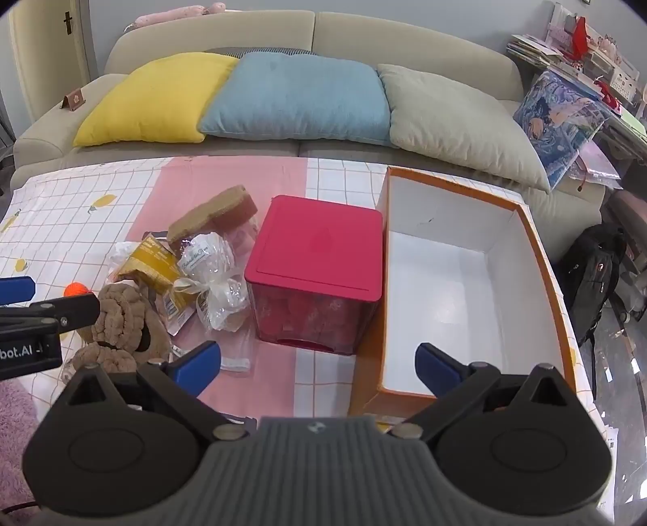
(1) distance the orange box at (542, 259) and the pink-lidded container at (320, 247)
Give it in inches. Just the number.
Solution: 11.0
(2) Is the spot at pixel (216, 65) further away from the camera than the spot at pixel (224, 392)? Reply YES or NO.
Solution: YES.
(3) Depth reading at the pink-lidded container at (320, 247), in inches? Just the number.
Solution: 11.0
